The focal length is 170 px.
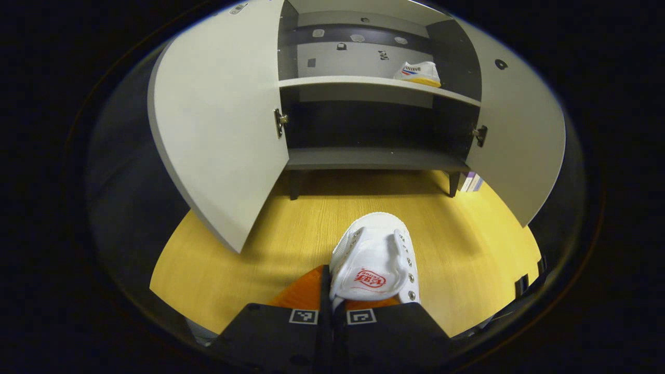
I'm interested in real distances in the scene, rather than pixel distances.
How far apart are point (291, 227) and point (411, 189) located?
14.04 inches

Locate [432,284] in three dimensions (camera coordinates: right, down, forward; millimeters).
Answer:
(192, 209, 222)

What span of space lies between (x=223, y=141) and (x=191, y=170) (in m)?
0.056

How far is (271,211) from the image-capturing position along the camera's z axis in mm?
407

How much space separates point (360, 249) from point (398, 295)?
2.36 inches

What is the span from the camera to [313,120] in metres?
0.548

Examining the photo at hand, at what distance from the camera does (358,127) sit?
55.7 centimetres

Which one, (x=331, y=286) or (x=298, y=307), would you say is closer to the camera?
(x=298, y=307)

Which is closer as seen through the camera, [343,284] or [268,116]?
[343,284]

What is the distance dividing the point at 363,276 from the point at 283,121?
309mm

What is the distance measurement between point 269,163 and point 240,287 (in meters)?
0.280

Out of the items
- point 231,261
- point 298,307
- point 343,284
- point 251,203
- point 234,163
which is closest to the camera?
point 298,307

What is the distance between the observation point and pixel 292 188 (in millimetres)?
432

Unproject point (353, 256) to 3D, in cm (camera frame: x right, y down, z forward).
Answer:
(1.8, 6.4, 12.8)

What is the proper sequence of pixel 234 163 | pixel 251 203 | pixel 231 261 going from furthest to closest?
pixel 231 261 > pixel 251 203 > pixel 234 163

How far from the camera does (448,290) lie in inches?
7.95

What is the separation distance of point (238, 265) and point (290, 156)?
0.307m

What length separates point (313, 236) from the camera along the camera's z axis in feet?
1.128

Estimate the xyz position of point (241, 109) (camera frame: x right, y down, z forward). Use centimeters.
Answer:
(-11.3, -11.2, 16.4)

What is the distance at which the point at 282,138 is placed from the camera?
0.312 meters

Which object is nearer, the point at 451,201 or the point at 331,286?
the point at 331,286

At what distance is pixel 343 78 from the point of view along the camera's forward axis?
23.4cm

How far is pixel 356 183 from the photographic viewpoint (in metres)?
0.490
